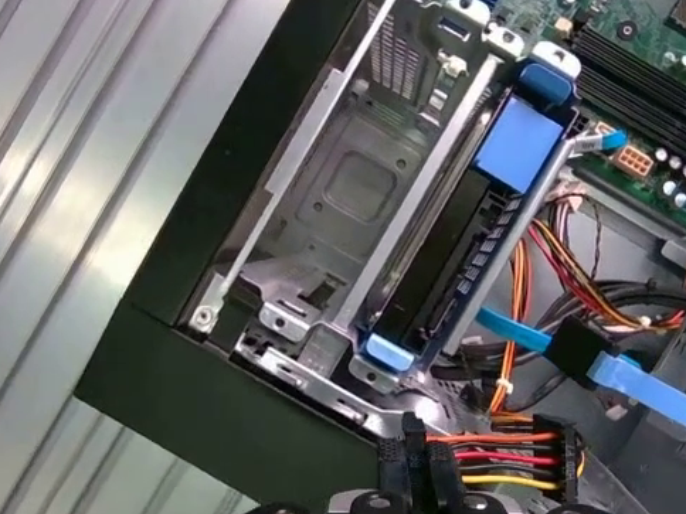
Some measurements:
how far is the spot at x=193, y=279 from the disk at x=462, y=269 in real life 3.5 in
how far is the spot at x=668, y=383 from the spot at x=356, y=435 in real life 7.6 in
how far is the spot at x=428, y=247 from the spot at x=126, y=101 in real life 9.9 in
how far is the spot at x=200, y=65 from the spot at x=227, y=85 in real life 0.8 in
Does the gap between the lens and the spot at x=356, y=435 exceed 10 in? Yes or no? No
